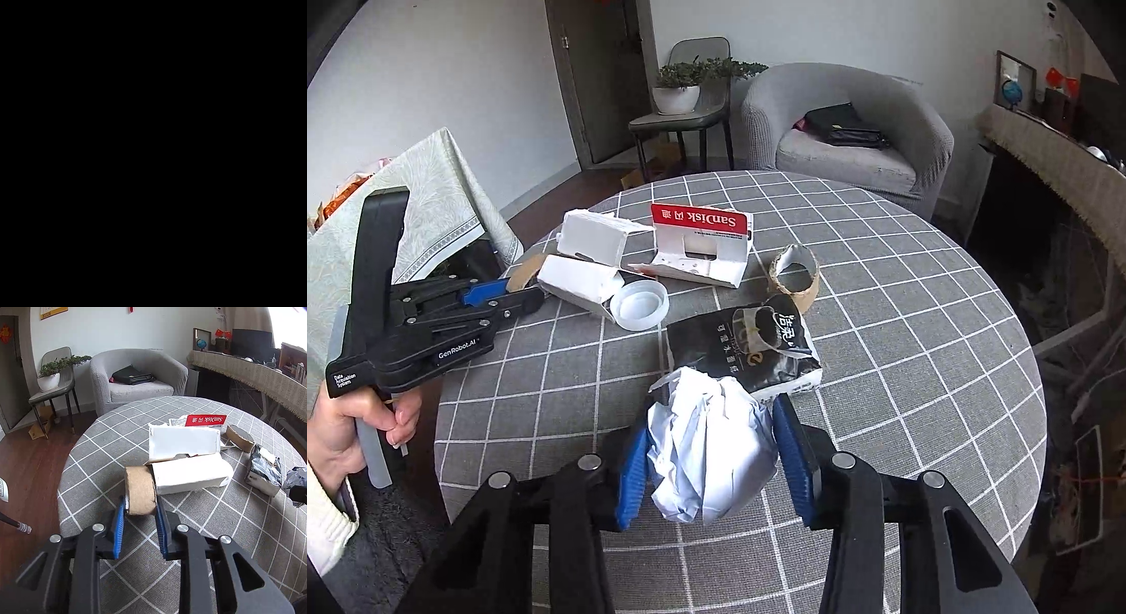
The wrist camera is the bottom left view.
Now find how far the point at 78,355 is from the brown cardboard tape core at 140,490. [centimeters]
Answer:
Just about 159.8 centimeters.
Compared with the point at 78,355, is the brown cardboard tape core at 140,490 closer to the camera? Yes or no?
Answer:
Yes
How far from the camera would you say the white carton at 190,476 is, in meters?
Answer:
Its depth is about 0.128 meters.
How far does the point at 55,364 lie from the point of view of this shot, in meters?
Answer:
It's roughly 0.773 meters from the lens.
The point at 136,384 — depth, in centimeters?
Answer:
It's 102.7 centimeters away.
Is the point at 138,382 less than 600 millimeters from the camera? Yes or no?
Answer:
No
